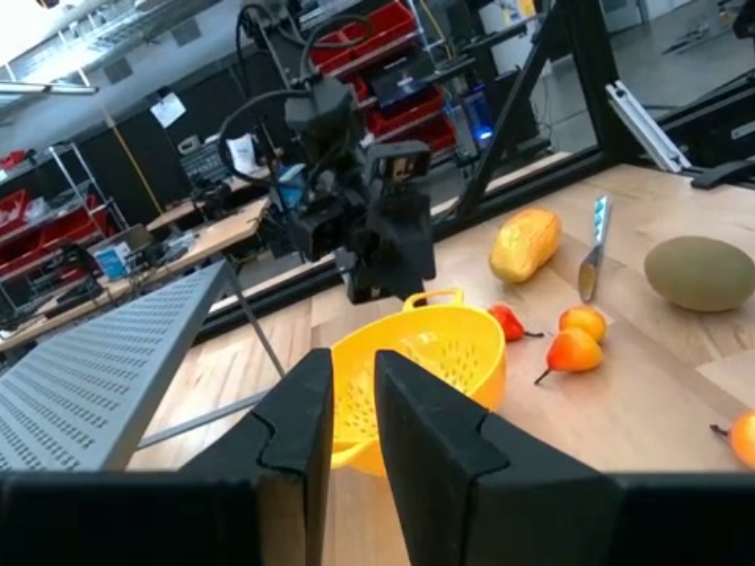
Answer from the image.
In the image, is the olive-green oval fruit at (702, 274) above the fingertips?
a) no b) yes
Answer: b) yes
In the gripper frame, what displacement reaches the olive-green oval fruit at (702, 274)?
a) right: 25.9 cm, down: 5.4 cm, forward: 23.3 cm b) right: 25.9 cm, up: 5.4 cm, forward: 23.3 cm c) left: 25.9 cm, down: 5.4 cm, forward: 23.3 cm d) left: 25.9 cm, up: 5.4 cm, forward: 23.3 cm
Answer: a) right: 25.9 cm, down: 5.4 cm, forward: 23.3 cm
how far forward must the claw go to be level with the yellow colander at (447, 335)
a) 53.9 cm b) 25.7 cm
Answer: b) 25.7 cm
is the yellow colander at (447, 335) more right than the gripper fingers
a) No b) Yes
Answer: b) Yes
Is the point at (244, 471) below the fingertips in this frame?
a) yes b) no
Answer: a) yes
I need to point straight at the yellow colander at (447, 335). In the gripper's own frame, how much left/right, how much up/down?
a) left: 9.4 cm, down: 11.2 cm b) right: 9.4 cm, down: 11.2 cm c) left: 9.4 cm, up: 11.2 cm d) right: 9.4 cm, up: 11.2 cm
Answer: b) right: 9.4 cm, down: 11.2 cm
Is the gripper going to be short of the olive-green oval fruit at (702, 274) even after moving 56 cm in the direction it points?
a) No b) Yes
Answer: a) No
